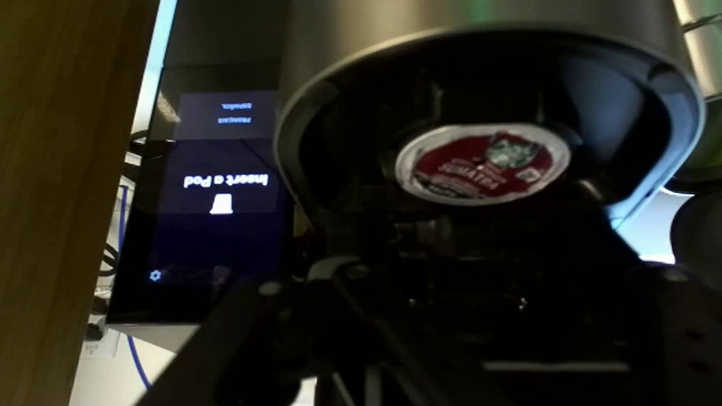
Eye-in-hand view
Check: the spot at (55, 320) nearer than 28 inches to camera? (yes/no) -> Yes
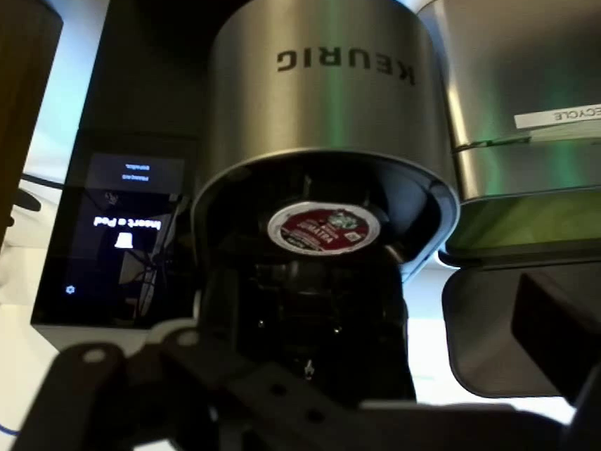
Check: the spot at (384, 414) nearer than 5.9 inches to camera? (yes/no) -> Yes
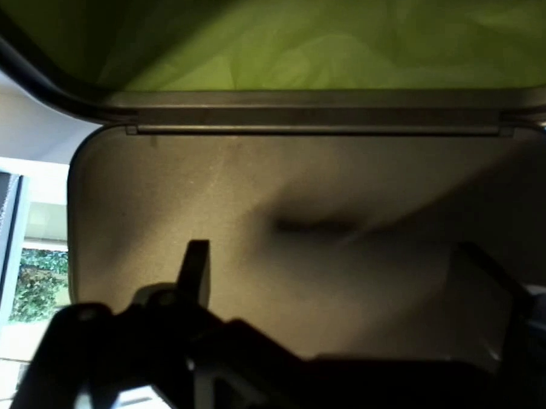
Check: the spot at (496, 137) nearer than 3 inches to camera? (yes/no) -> No
